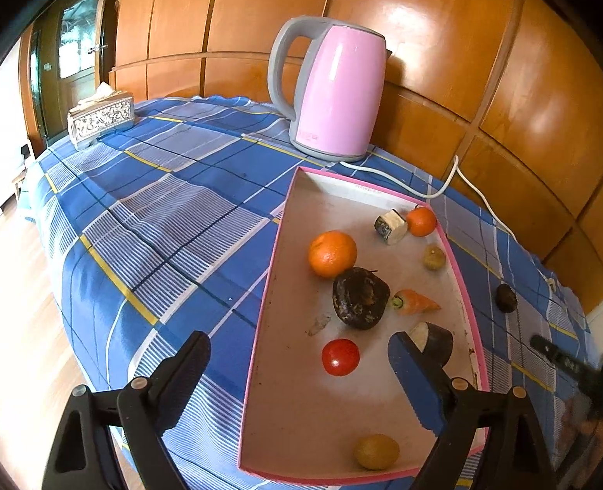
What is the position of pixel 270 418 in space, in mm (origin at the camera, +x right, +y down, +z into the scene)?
(-19, 107, 118)

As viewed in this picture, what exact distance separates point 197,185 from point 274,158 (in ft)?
0.428

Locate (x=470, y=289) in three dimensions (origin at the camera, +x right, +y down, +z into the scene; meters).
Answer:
(0.218, 0.052, 0.247)

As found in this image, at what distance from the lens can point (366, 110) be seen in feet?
1.068

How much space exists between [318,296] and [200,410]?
5.01 inches

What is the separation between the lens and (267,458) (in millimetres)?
98

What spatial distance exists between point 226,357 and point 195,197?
188 mm

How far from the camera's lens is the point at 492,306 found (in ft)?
0.781

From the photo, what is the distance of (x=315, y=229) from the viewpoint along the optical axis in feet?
0.810

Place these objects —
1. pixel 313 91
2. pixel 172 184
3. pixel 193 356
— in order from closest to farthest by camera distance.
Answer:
pixel 193 356
pixel 172 184
pixel 313 91

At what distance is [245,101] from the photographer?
1.871 feet

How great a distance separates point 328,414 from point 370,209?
0.238 metres

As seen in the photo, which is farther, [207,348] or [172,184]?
[172,184]

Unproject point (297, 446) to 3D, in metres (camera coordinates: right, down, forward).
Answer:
(-0.002, 0.123, 0.108)

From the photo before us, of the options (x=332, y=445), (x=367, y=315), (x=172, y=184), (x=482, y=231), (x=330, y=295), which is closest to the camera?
(x=332, y=445)

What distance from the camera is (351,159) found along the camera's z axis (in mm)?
379

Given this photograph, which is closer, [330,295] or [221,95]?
[330,295]

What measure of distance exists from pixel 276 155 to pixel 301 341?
291 millimetres

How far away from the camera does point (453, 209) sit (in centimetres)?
38.1

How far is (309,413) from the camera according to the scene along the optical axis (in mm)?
125

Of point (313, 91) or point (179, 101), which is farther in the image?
point (179, 101)

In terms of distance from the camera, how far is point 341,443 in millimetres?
112

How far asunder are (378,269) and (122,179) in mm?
357
